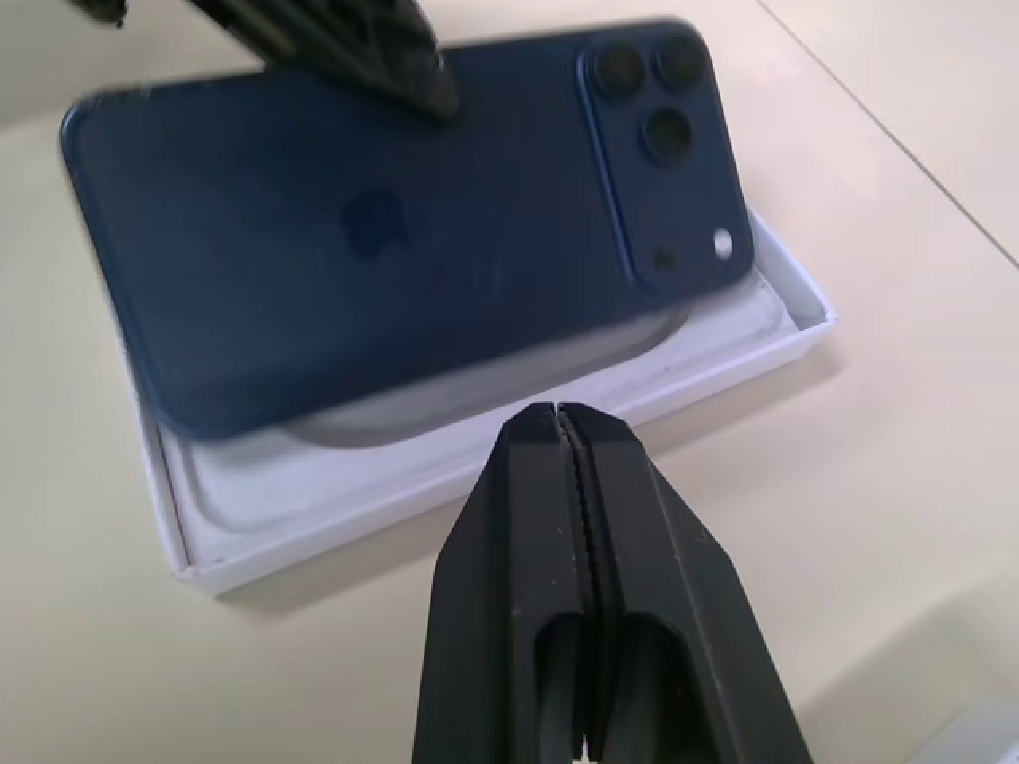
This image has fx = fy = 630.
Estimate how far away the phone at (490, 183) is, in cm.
15.2
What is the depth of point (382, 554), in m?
0.15
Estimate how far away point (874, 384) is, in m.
0.19
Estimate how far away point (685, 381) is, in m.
0.17
